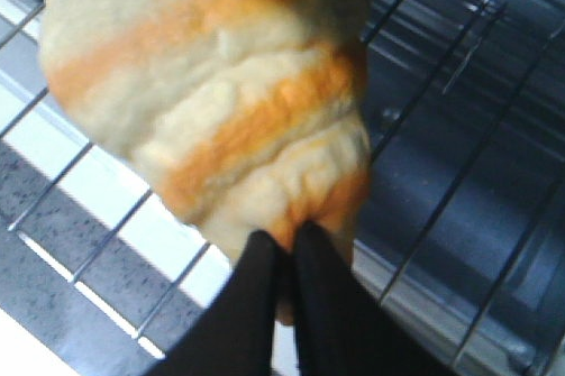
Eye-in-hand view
The gripper's remaining advance to be level with the bread at (206, 65) is 1.4 cm.
To grasp the bread at (206, 65), the jaws have to slide left.
In the eye-in-hand camera, the up/down gap between the gripper's aim and the bread at (206, 65) is 4.1 cm up.
